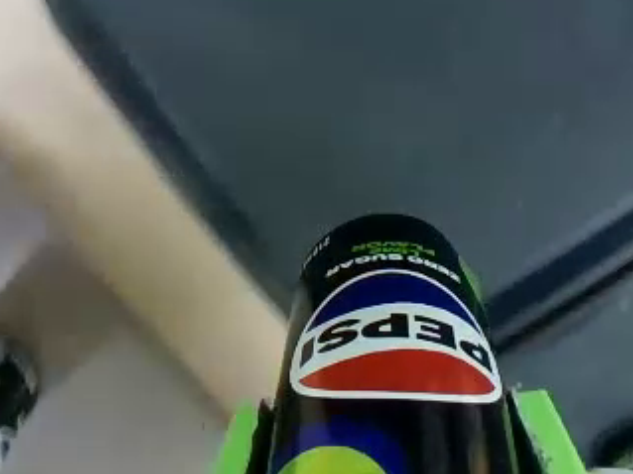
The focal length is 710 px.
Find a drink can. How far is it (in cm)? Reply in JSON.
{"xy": [393, 431], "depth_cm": 10.9}
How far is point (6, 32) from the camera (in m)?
0.26
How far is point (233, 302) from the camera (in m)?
0.31
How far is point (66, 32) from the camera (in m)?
0.26
